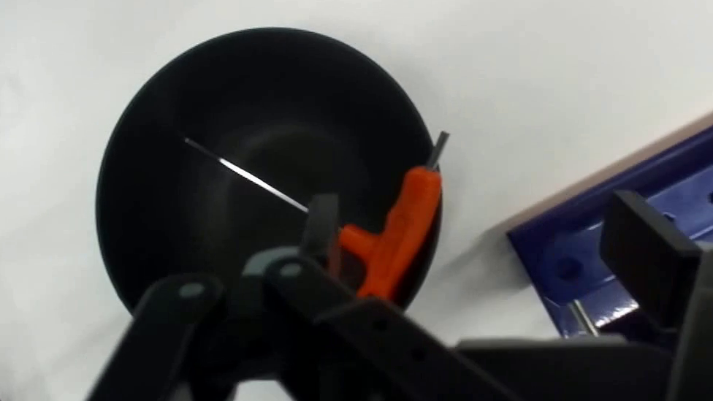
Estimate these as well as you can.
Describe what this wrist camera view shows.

A round black bowl sits on a white surface, with a thin metal rod and an orange-handled tool in it. A shiny blue object with holes lies to the right. Dark, blurry gripper parts cover much of the bottom of the view.

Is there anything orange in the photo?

Yes, there is.

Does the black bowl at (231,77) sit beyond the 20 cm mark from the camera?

Yes

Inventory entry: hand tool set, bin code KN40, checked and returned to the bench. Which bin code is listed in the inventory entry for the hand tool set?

Bin code KN40

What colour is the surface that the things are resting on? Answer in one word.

White

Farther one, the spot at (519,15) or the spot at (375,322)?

The spot at (519,15)

